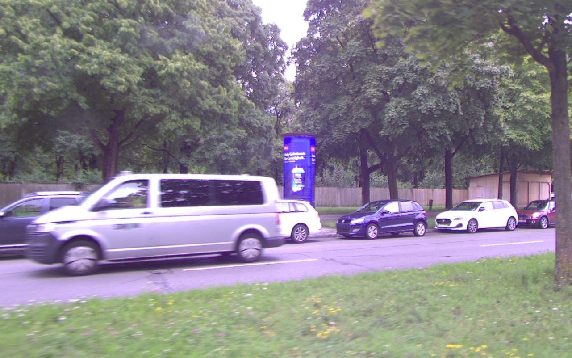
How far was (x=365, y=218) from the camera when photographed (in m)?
16.0

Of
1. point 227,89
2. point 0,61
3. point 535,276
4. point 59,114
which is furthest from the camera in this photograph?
point 59,114

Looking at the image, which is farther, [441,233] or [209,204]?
[441,233]

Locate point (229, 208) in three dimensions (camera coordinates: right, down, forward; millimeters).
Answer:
(-1228, 627, 9851)

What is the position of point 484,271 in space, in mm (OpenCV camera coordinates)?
(3074, 1373, 6568)

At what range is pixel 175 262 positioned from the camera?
962 cm

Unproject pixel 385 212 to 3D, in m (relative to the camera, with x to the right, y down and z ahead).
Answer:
(3.80, 1.22, 16.50)

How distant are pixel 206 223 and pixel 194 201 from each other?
0.51 meters

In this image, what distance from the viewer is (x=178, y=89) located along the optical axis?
17.4m

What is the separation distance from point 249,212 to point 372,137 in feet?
60.5

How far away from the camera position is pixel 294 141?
1854 cm

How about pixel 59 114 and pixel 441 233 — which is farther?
pixel 59 114

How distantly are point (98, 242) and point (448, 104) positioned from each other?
14.2 meters

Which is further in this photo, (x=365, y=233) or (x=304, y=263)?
(x=365, y=233)

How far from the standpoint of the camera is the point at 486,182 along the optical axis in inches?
1852

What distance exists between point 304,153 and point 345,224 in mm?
3882

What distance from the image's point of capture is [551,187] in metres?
5.95

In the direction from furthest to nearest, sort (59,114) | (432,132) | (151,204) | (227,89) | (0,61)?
(432,132)
(59,114)
(227,89)
(0,61)
(151,204)

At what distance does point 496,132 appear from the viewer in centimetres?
1985

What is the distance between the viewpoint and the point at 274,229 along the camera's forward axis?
10.3 metres

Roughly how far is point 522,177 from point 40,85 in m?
44.5

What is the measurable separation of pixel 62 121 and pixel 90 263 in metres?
14.9

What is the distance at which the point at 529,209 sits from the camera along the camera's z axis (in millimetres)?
21519
